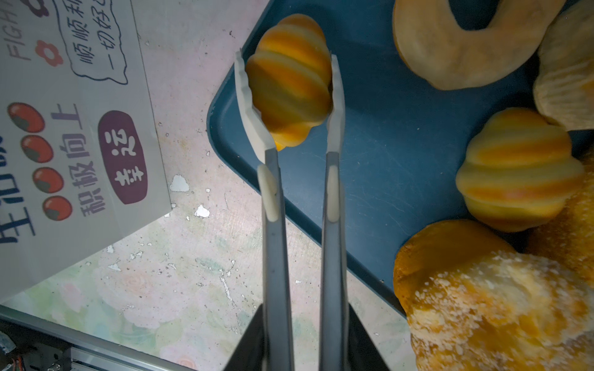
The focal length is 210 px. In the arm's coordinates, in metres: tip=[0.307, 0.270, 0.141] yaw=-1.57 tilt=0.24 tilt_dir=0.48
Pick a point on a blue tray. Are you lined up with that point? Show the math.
Blue tray: at (385, 144)
Going straight down, the gripper lands at: (313, 215)
Gap right in the picture: about 0.063 m
Gap up in the picture: about 0.066 m
Picture right, in the arm's axes = (cos(yaw), sin(yaw)) = (cos(-1.57), sin(-1.57)) = (0.001, -1.000)
Picture up, in the arm's axes = (-sin(yaw), cos(yaw)) = (1.000, 0.001)
Move = gap right * picture right + gap up * picture up = 0.063 * (0.001, -1.000) + 0.066 * (1.000, 0.001) = (0.066, -0.063) m
Target = tip + move = (0.307, 0.270) + (0.066, -0.063) = (0.373, 0.207) m
Distance to move = sqrt(0.066^2 + (-0.063)^2) = 0.091 m
Lined up (within 0.02 m)? 0.091 >= 0.02, so no
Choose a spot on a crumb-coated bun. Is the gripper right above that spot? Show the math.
Crumb-coated bun: at (481, 305)
Going straight down, the gripper lands at: (313, 215)
Gap right in the picture: about 0.110 m
Gap up in the picture: about -0.024 m
Picture right, in the arm's axes = (cos(yaw), sin(yaw)) = (cos(-1.57), sin(-1.57)) = (0.001, -1.000)
Picture up, in the arm's axes = (-sin(yaw), cos(yaw)) = (1.000, 0.001)
Move = gap right * picture right + gap up * picture up = 0.110 * (0.001, -1.000) + (-0.024) * (1.000, 0.001) = (-0.024, -0.110) m
Target = tip + move = (0.307, 0.270) + (-0.024, -0.110) = (0.283, 0.160) m
Distance to move = sqrt((-0.024)^2 + (-0.110)^2) = 0.113 m
Lined up (within 0.02 m)? 0.113 >= 0.02, so no
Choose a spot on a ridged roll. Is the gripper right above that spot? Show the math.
Ridged roll: at (290, 84)
Going straight down, the gripper lands at: (313, 215)
Gap right in the picture: about -0.012 m
Gap up in the picture: about 0.101 m
Picture right, in the arm's axes = (cos(yaw), sin(yaw)) = (cos(-1.57), sin(-1.57)) = (0.001, -1.000)
Picture up, in the arm's axes = (-sin(yaw), cos(yaw)) = (1.000, 0.001)
Move = gap right * picture right + gap up * picture up = -0.012 * (0.001, -1.000) + 0.101 * (1.000, 0.001) = (0.101, 0.012) m
Target = tip + move = (0.307, 0.270) + (0.101, 0.012) = (0.408, 0.282) m
Distance to move = sqrt(0.101^2 + 0.012^2) = 0.102 m
Lined up (within 0.02 m)? 0.102 >= 0.02, so no
